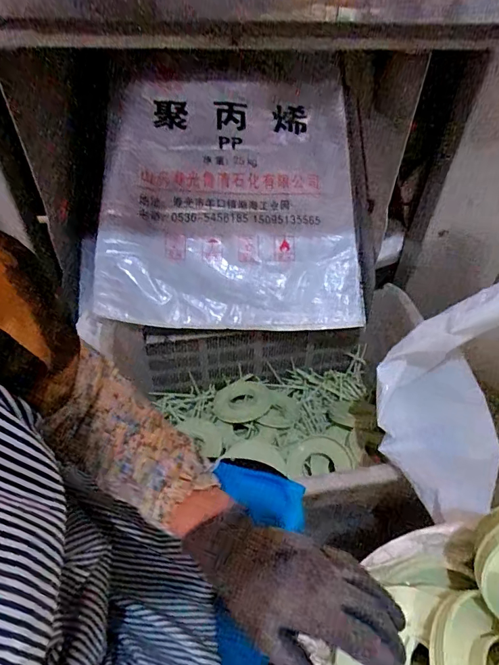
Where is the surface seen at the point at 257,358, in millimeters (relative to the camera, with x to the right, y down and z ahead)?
(20, 61, 1027)

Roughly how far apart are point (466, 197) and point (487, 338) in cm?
28.4

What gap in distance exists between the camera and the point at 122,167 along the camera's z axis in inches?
39.15

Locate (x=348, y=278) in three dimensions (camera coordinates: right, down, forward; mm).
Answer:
(214, -118, 955)

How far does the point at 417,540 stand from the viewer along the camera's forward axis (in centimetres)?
44.6

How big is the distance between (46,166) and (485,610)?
2.791ft

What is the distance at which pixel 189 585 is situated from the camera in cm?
44.3

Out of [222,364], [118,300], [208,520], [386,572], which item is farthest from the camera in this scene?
[222,364]

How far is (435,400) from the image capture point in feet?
2.48

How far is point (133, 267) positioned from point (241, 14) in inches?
19.11

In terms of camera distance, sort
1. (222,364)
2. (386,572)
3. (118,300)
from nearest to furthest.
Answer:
(386,572) < (118,300) < (222,364)

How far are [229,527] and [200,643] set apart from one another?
5.83 inches

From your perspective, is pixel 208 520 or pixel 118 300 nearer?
pixel 208 520

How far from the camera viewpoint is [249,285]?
37.85 inches

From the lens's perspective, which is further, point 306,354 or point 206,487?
point 306,354

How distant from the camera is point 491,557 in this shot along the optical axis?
1.230 ft

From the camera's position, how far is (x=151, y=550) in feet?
1.48

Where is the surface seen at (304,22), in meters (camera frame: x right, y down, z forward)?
(0.071, -0.401, 0.570)

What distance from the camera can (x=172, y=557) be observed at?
17.69 inches

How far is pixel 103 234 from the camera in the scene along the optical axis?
92.5 centimetres

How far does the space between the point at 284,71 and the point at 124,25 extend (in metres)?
0.56

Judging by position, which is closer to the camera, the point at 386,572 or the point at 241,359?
the point at 386,572

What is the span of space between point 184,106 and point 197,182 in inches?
7.67
